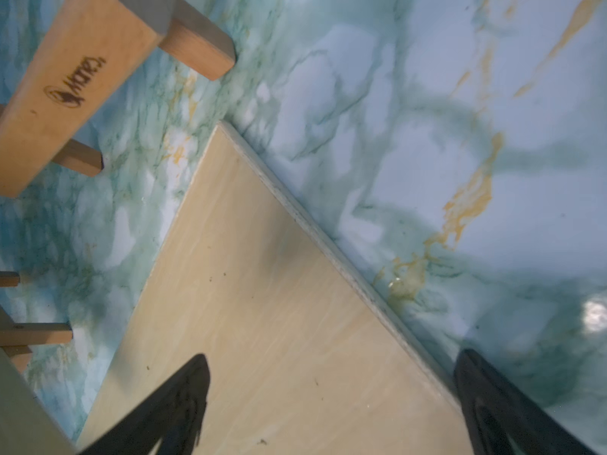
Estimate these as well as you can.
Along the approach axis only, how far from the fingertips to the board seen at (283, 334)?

It's 2.9 cm.

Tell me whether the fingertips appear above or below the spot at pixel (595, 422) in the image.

In the image, the fingertips are above the spot at pixel (595, 422).

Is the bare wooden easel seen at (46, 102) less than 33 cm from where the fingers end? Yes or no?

yes

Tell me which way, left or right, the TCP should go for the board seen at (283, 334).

I'm going with left.

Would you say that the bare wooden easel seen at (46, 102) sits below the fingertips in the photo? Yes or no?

No.

